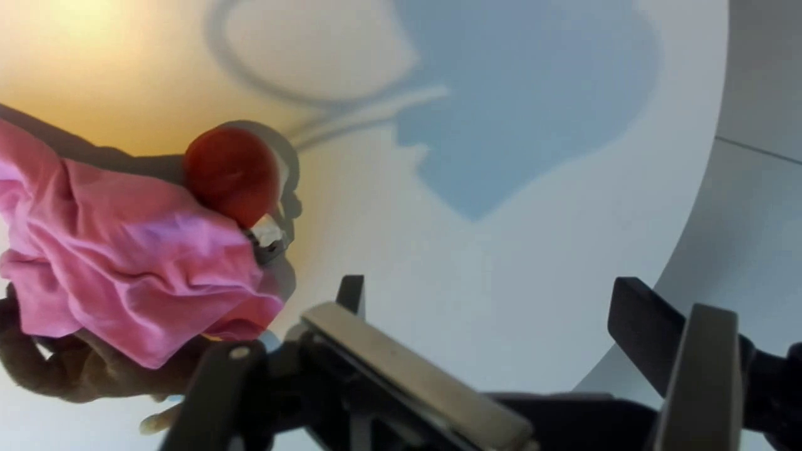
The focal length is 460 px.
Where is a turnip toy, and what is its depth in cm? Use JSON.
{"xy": [231, 175], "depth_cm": 34.2}
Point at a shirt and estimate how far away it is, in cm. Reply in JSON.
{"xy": [126, 250], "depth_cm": 34.6}
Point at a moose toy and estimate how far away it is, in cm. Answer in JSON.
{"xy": [94, 369], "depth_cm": 39.1}
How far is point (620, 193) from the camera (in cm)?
52.6
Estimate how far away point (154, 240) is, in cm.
35.2
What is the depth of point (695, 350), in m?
0.103
